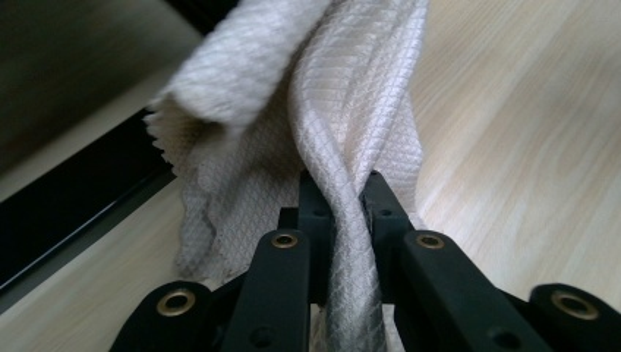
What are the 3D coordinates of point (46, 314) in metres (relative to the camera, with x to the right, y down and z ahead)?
(-0.095, 0.050, 0.114)

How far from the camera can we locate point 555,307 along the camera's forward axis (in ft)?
0.182

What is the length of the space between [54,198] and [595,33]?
1.050 ft

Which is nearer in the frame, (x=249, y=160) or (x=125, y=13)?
(x=249, y=160)

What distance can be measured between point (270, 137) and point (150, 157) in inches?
2.17

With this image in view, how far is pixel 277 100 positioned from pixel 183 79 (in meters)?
0.041

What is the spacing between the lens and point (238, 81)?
0.085 meters

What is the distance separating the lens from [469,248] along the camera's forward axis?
145 mm

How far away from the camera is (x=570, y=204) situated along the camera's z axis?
16.1cm

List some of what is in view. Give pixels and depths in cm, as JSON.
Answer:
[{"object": "cloth", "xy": [344, 94], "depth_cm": 9.9}]

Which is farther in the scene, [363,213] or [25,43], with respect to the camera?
[25,43]

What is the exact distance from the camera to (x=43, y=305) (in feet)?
0.375

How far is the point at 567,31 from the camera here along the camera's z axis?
0.207 m

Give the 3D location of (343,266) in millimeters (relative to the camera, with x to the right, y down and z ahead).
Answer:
(8, 22, 76)

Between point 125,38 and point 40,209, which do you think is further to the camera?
point 125,38

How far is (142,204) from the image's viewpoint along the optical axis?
0.132 m

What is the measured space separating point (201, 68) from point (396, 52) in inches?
2.45

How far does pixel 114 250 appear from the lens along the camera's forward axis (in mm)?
124
